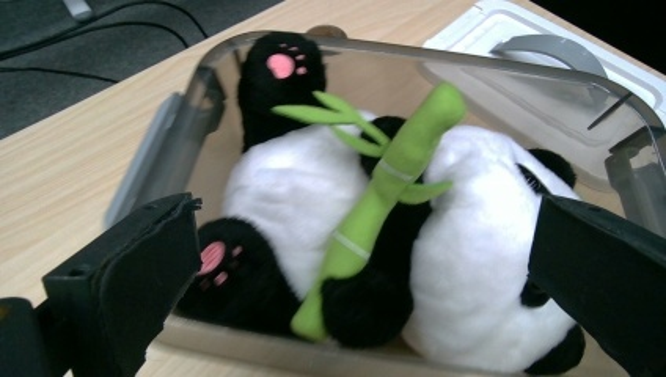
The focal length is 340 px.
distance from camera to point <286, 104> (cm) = 17.3
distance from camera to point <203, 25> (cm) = 134.7
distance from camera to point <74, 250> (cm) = 25.9
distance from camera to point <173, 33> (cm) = 131.5
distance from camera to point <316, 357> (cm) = 14.1
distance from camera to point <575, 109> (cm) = 19.0
